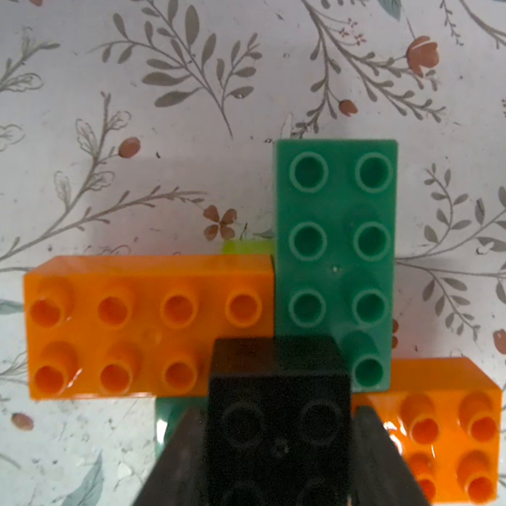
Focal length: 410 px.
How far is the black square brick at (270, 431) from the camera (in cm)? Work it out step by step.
Real span ≈ 3.0 cm
Edges: (207, 431), (350, 431)
Apparent span = 350 - 207 = 143 px
Depth = focal length × real span / apparent span = 410 × 3.0 / 143 = 8.6 cm
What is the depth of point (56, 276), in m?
0.104
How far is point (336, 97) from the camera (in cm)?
13.7
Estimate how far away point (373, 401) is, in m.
0.112
